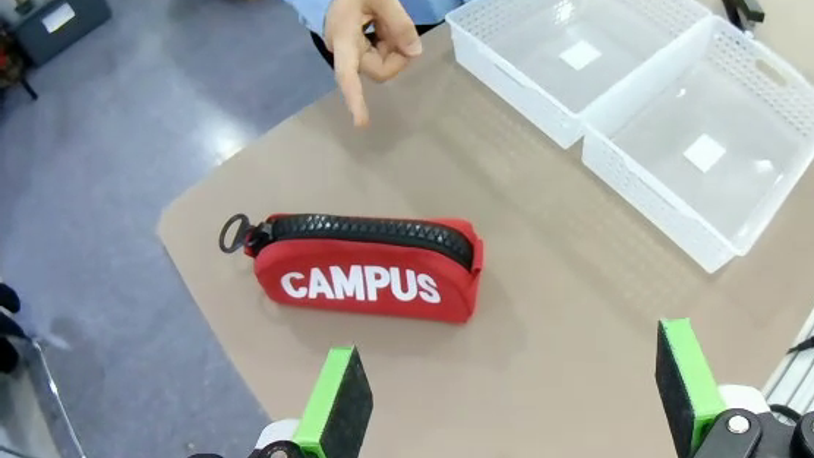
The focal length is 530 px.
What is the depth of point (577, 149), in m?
0.61
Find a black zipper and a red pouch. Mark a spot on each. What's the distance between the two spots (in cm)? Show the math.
Black zipper: at (437, 239), depth ≈ 43.5 cm
Red pouch: at (316, 261), depth ≈ 45.7 cm
Offset across the image ≈ 11.1 cm
Depth offset = 45.7 − 43.5 = 2.2 cm
Straight-line distance = √(offset across the image² + depth offset²) = √(11.1² + 2.2²) = 11.3 cm
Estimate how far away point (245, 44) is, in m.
2.01
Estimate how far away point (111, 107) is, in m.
1.85
